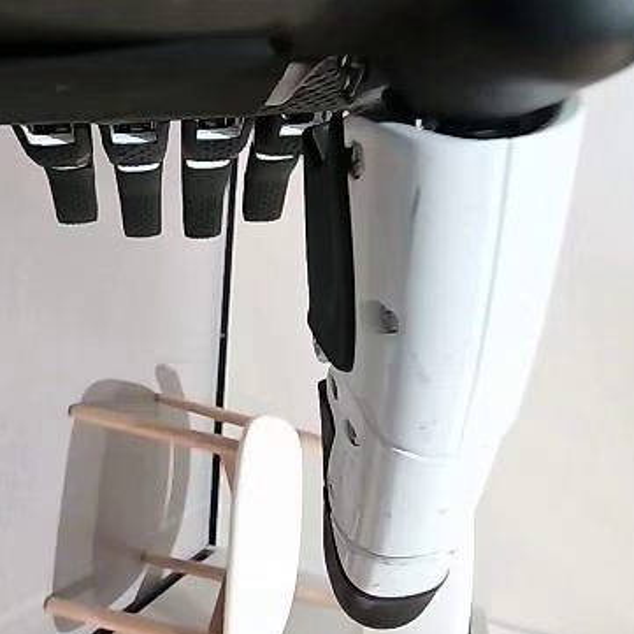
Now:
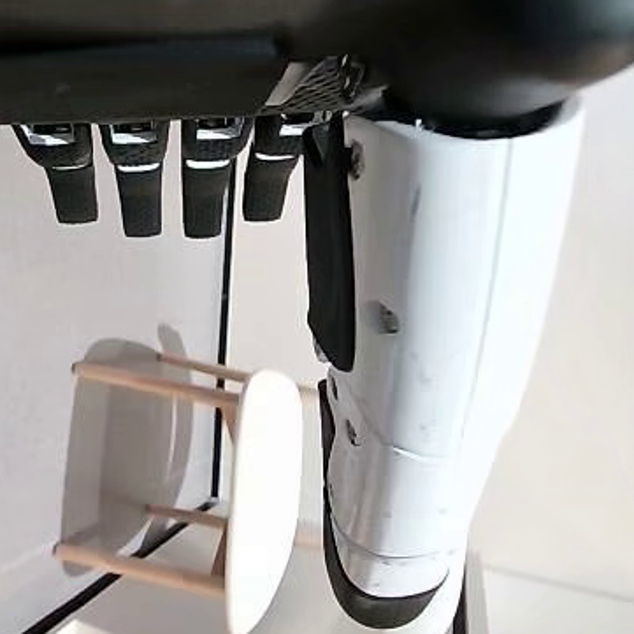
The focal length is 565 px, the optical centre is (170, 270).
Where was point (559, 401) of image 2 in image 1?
[561, 450]
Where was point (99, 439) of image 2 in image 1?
[94, 486]
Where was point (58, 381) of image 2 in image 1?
[54, 424]
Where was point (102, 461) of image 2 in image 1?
[97, 508]
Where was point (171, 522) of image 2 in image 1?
[166, 572]
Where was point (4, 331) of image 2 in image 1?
[1, 374]
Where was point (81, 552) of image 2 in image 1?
[73, 606]
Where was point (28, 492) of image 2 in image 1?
[21, 542]
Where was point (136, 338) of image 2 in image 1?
[133, 378]
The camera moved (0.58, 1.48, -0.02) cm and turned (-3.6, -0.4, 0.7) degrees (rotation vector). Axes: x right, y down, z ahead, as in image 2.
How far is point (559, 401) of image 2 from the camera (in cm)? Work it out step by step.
Same point in image 1: (561, 450)
Lens distortion: small
Corrected for the turn = (561, 450) rotated by (3.6, 0.4, -0.7) degrees = (562, 408)
Disparity in y = 408 − 401 = 7 px, too small to triangulate
Estimated depth ≈ 130.2 cm
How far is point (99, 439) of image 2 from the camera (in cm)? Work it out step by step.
Same point in image 1: (94, 486)
Lens distortion: small
Corrected for the turn = (94, 486) rotated by (3.6, 0.4, -0.7) degrees = (102, 447)
Disparity in y = 447 − 439 = 8 px, too small to triangulate
Estimated depth ≈ 116.3 cm
